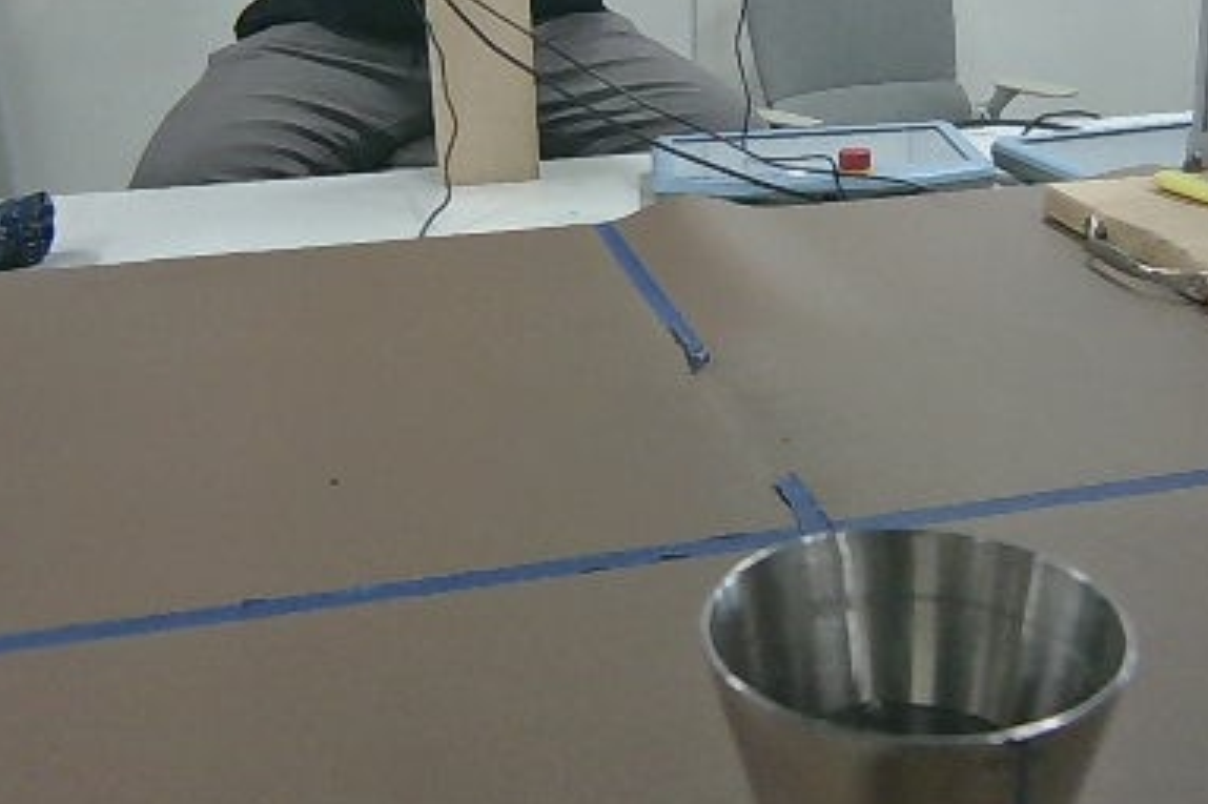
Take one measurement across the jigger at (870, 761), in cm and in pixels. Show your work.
Actual span ≈ 3.6 cm
Endpoints: (742, 761), (1089, 761)
Span in pixels = 1089 − 742 = 347 px
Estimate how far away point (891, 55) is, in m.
2.674
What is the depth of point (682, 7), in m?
2.731
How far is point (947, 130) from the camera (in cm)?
141.2
